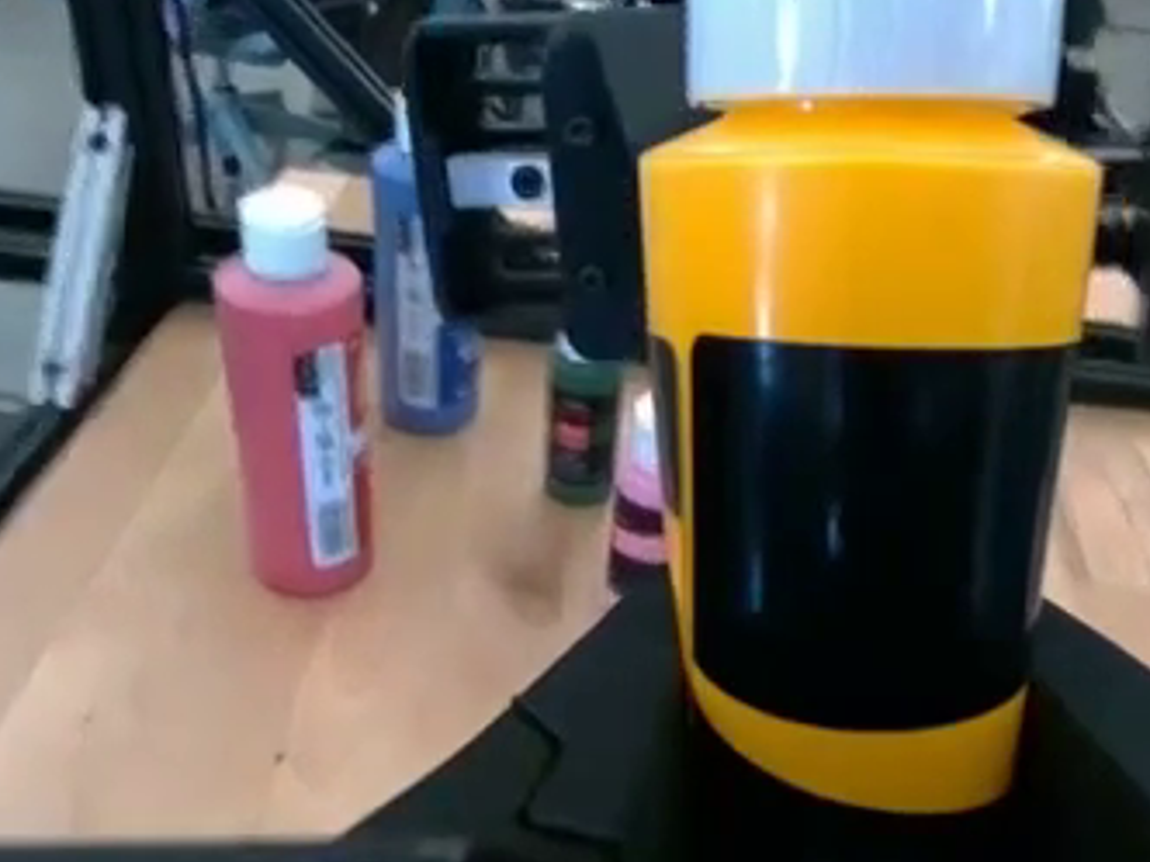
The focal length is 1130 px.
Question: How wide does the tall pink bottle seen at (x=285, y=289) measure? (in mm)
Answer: 46 millimeters.

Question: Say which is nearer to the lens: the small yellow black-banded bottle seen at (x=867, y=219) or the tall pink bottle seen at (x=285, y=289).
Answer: The small yellow black-banded bottle.

